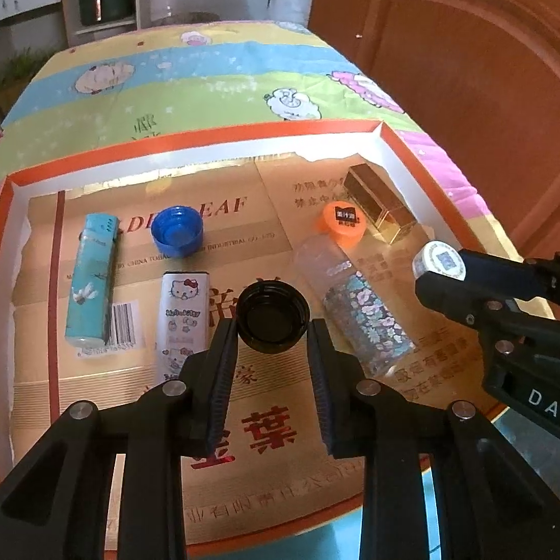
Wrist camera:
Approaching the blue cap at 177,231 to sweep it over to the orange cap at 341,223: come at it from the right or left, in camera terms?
Left.
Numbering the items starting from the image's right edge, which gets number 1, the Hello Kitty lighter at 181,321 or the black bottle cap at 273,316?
The black bottle cap.
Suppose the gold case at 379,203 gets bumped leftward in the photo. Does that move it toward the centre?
Yes.
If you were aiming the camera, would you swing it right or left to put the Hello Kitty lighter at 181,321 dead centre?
Left.
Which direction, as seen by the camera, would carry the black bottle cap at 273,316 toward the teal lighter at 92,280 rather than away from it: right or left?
Left.
